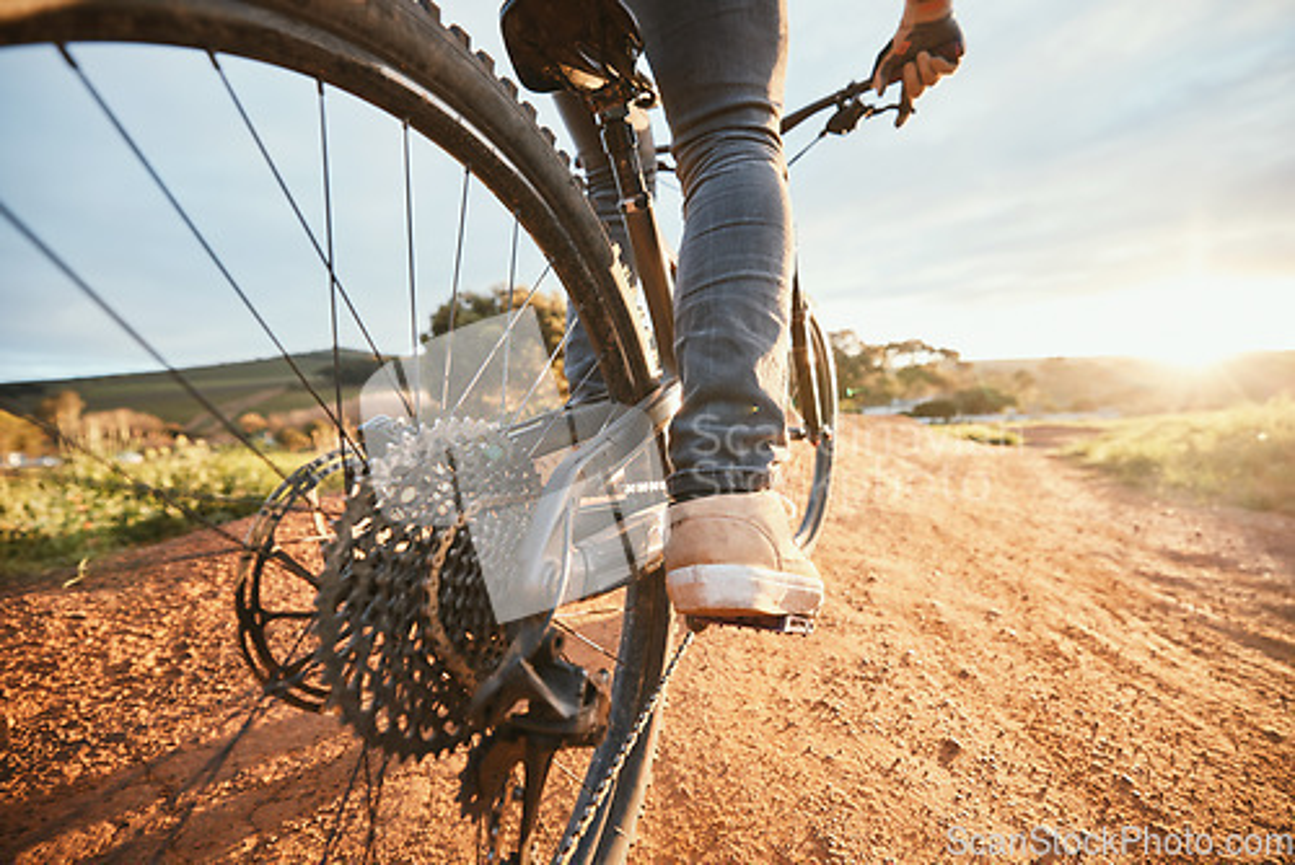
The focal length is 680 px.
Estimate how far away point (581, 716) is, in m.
0.442
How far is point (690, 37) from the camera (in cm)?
51.2
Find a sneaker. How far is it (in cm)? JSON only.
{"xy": [739, 560], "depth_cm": 46.6}
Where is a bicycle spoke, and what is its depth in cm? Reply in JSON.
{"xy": [192, 226], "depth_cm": 37.3}
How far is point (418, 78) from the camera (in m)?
0.431
